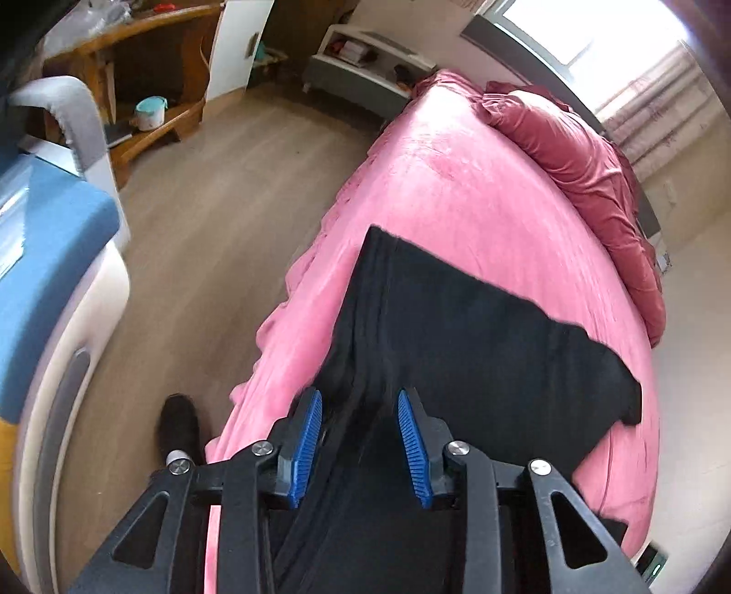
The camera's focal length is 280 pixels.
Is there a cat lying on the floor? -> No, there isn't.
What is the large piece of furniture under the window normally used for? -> Sleeping or resting
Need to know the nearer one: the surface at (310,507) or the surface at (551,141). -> the surface at (310,507)
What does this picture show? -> A gripper with blue pads is held over a dark garment spread on a pink bed in a bedroom with a wooden-looking floor.
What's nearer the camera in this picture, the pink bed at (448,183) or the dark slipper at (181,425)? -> the pink bed
